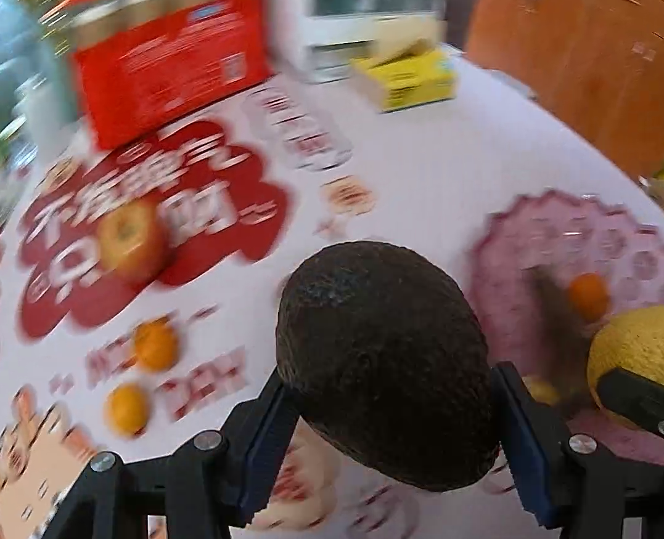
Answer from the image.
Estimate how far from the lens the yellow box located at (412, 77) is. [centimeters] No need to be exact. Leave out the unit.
46
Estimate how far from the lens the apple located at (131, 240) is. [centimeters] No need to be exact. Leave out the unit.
28
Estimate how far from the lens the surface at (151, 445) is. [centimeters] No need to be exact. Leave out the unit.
23
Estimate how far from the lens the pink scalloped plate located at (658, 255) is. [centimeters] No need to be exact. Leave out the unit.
27
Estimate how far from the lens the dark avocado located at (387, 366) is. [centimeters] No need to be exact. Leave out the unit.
8
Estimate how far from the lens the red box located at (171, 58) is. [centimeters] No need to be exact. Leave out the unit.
40
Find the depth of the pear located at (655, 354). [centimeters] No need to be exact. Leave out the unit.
10
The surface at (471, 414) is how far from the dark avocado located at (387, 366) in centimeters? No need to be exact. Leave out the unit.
3
